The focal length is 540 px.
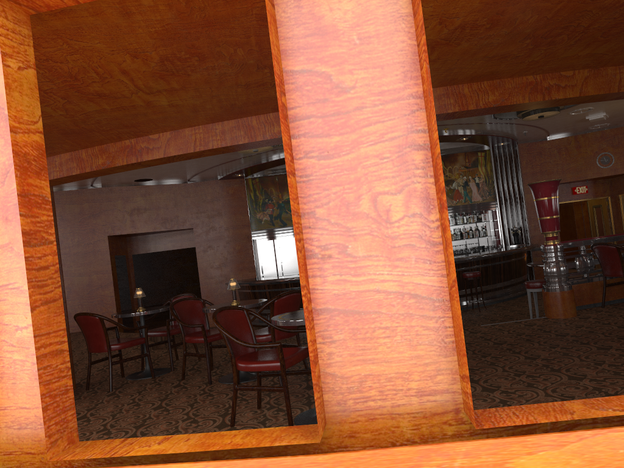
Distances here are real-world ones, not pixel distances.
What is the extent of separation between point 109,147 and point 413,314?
3678 millimetres

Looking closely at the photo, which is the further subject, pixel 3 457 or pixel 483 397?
pixel 483 397

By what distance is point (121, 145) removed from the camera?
4.51 meters

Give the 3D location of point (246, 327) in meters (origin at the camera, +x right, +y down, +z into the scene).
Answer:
(-0.49, 0.65, 4.08)

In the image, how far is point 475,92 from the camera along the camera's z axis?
13.3 ft

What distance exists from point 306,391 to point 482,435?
9.75 feet

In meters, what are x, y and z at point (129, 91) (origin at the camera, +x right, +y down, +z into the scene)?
(-1.12, -0.92, 3.30)

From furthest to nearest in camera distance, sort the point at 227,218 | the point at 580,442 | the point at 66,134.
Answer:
the point at 227,218 → the point at 66,134 → the point at 580,442

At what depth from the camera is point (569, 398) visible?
3.48 meters

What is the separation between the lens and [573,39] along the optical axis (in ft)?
11.0

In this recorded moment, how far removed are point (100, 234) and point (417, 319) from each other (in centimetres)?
1174

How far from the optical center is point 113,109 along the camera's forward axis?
11.9ft

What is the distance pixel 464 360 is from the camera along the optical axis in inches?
59.2

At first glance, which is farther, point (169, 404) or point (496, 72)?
point (169, 404)

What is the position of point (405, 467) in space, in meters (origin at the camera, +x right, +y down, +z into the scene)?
(0.25, 0.60, 1.43)

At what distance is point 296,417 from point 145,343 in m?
2.59

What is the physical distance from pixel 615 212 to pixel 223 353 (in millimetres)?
11695

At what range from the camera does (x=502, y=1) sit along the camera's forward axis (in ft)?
8.73

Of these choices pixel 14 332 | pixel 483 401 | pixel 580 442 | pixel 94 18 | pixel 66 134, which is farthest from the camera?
pixel 66 134

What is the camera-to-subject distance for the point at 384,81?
5.41 feet

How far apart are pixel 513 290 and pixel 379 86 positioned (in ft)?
36.6

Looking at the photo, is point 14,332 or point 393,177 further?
point 14,332

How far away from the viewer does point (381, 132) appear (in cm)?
165
